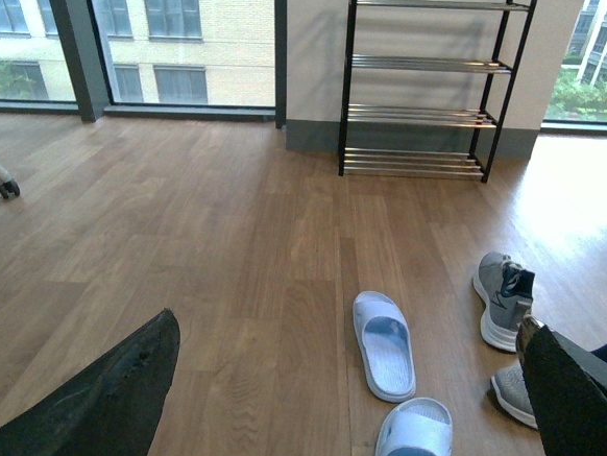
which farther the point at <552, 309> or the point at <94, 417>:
The point at <552, 309>
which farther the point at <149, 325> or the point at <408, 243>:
The point at <408, 243>
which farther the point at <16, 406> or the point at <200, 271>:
The point at <200, 271>
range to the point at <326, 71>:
1434 millimetres
